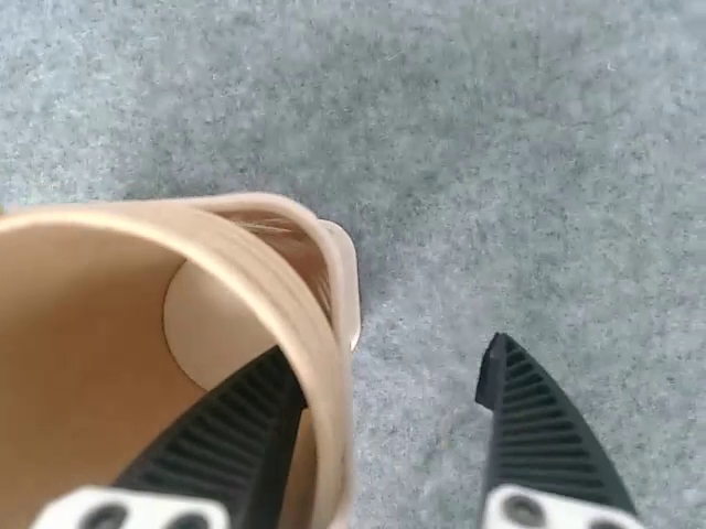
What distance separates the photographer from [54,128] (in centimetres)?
26.4

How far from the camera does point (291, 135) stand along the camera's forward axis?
0.259 meters

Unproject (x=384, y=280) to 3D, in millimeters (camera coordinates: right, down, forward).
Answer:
(10, 8, 256)

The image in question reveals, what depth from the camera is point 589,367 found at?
0.820 ft

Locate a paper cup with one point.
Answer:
(110, 364)

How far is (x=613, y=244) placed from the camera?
0.251 meters

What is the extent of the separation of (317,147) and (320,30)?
6.1cm

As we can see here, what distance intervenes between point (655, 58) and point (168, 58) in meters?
0.251

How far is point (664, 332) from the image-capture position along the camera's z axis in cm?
24.9

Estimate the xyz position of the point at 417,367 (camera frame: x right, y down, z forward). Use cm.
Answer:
(2.7, 5.2, 25.5)

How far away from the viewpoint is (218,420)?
0.092 metres

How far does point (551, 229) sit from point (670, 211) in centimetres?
6.0

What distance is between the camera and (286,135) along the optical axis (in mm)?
259

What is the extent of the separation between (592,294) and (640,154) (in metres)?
0.075

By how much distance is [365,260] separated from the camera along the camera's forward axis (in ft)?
0.842
